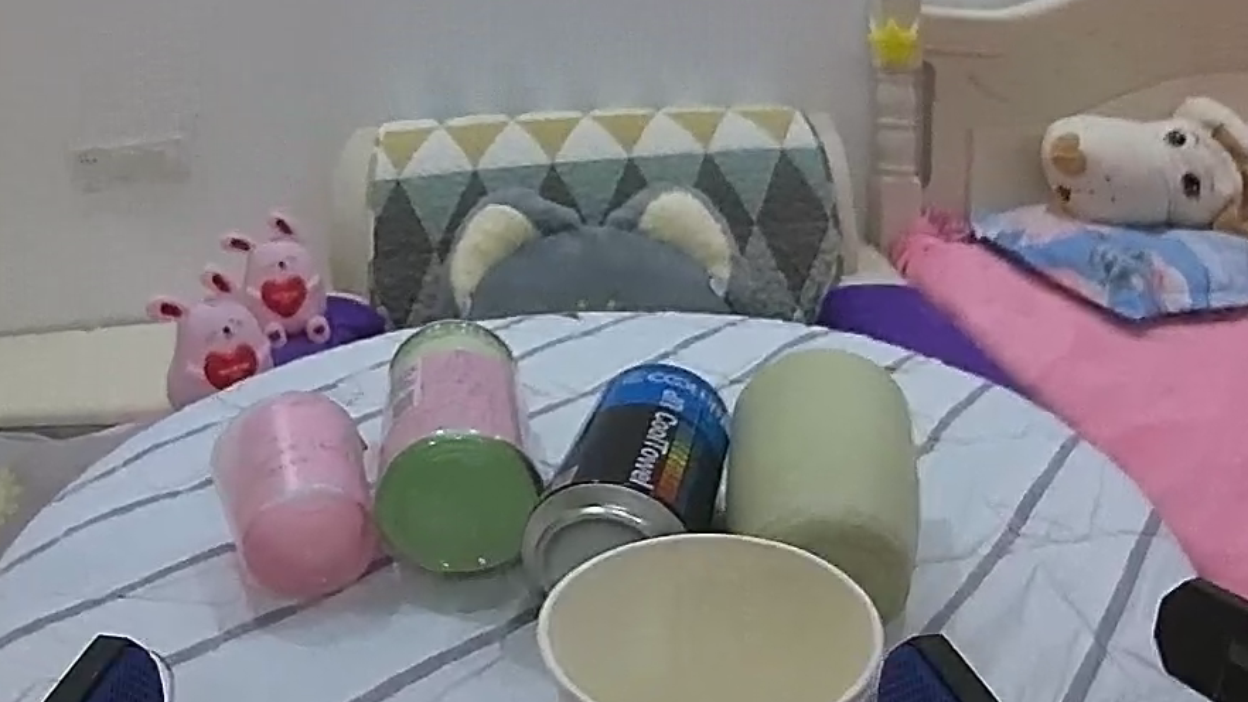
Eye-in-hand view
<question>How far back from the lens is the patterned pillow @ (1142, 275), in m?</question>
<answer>about 0.904 m</answer>
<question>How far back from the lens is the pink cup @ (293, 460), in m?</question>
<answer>about 0.329 m</answer>
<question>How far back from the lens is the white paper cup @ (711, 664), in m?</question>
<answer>about 0.201 m</answer>
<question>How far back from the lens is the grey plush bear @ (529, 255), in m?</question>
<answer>about 1.086 m</answer>
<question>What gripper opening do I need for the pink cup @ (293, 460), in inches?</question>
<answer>about 2.3 in</answer>
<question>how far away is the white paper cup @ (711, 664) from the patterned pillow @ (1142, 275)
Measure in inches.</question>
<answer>about 41.7 in</answer>
